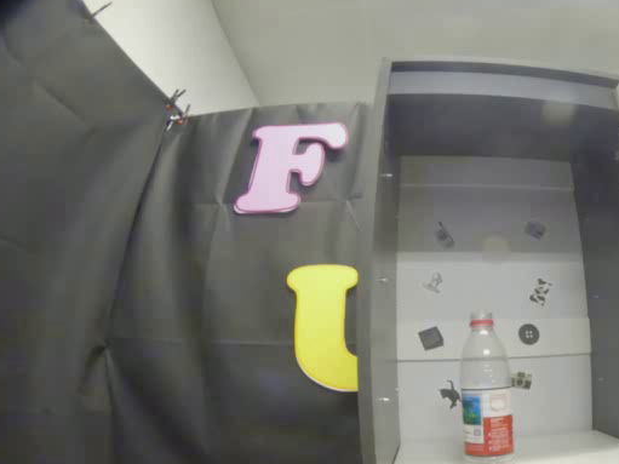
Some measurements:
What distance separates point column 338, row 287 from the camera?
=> The depth is 86.8 centimetres.
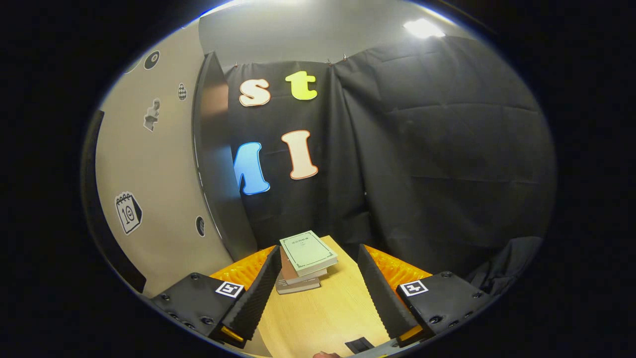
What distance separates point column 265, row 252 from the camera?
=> The depth is 12.7 centimetres.
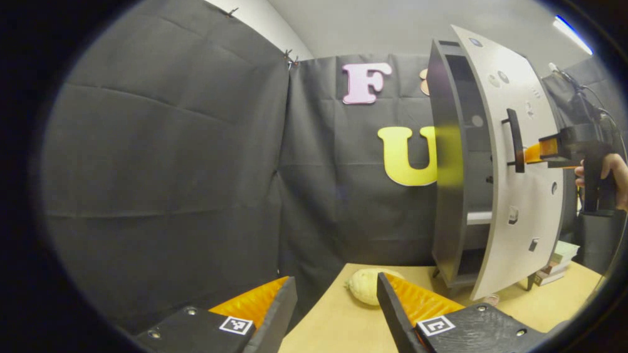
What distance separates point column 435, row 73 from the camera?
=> The depth is 53.7 centimetres.
